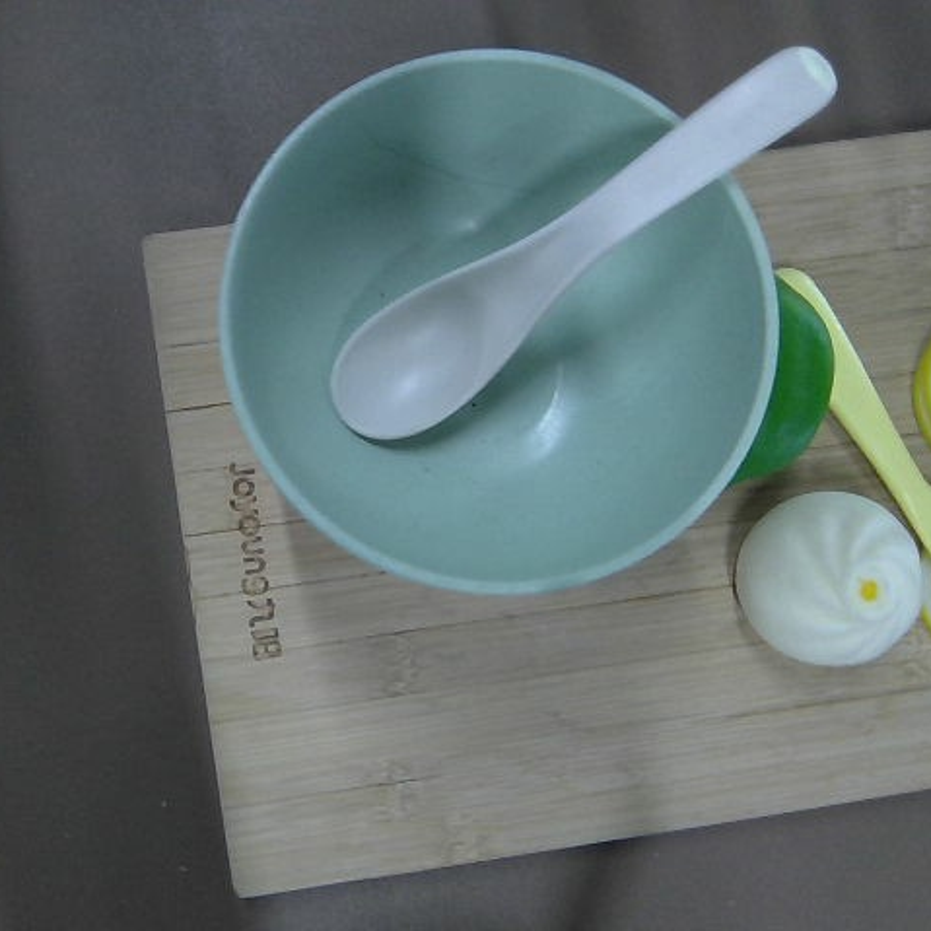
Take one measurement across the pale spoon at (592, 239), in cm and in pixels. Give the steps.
Real size ~ 15.0 cm
Edges: (340, 414), (834, 73)
Size in pixels = sqrt((834 - 340)**2 + (414 - 73)**2) = 600 px
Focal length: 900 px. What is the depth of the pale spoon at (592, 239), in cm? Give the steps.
Distance from the camera = focal length * real size / size in pixels = 900 * 15.0 / 600 = 22.5 cm
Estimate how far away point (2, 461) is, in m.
0.329
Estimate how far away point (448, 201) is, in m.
0.267
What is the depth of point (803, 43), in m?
0.339
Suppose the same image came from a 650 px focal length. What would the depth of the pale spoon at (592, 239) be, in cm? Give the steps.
Distance from the camera = focal length * real size / size in pixels = 650 * 15.0 / 600 = 16.2 cm
